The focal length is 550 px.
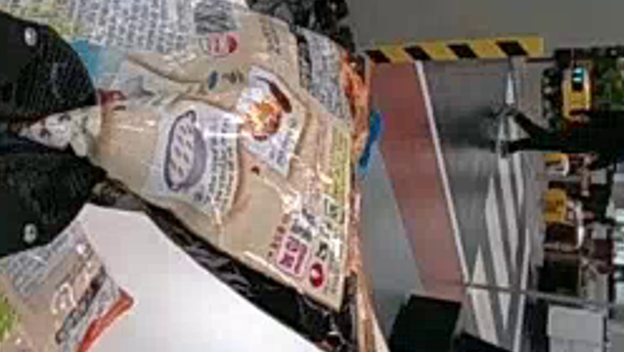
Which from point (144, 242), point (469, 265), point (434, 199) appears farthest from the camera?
point (469, 265)

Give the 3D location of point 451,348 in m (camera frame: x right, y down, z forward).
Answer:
(0.730, 0.905, 3.035)

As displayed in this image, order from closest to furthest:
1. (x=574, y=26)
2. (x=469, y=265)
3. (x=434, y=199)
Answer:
1. (x=574, y=26)
2. (x=434, y=199)
3. (x=469, y=265)

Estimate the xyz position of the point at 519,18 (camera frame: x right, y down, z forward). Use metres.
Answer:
(0.778, -0.596, 2.077)

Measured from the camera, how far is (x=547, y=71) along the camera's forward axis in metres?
7.92

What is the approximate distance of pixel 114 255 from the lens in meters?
0.38

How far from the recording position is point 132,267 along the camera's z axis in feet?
1.30

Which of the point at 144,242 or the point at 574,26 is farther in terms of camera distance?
the point at 574,26

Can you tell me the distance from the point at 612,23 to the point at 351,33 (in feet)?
3.21

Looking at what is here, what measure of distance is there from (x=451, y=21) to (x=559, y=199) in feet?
27.90

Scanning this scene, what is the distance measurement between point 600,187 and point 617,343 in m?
3.08

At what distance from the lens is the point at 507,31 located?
2.13 m

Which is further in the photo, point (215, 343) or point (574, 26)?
point (574, 26)

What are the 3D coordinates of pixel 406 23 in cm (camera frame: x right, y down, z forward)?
(38.8, -63.3, 225.7)

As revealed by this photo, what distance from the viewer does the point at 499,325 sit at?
6762 mm

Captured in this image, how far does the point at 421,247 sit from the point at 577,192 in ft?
24.92

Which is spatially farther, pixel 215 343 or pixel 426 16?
pixel 426 16

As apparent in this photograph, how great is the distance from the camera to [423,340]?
305.3 centimetres

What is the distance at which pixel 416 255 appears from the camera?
3570mm

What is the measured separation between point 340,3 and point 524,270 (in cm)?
764.9

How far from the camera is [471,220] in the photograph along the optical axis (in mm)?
5116

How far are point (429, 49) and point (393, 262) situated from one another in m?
1.32

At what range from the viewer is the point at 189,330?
0.46 meters
